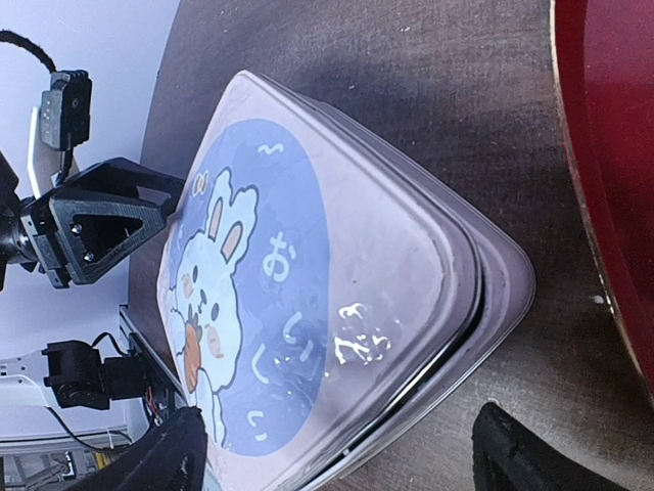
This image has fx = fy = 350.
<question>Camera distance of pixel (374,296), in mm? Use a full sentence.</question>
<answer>The distance from the camera to pixel (374,296) is 93mm.</answer>
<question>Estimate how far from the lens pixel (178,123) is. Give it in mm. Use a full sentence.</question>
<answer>In this image, the depth of pixel (178,123) is roughly 402mm.</answer>
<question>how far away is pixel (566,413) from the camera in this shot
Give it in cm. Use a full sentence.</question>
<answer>The depth of pixel (566,413) is 10.5cm.</answer>
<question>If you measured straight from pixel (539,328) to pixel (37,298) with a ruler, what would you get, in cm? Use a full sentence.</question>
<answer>The 3D distance between pixel (539,328) and pixel (37,298) comes to 71.3cm.</answer>
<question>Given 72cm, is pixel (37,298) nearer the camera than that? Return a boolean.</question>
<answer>true</answer>
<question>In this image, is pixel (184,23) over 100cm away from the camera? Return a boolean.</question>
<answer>false</answer>
